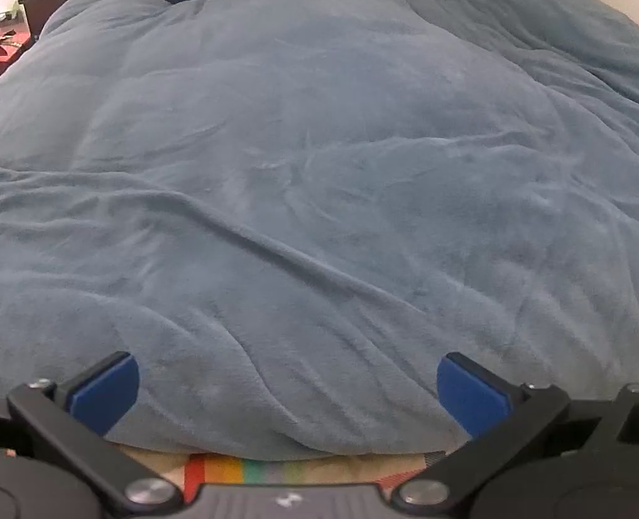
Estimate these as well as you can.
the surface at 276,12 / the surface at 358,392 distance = 0.794 m
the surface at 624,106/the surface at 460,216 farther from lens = The surface at 624,106
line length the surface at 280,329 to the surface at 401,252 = 0.141 m
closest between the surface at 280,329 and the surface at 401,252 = The surface at 280,329
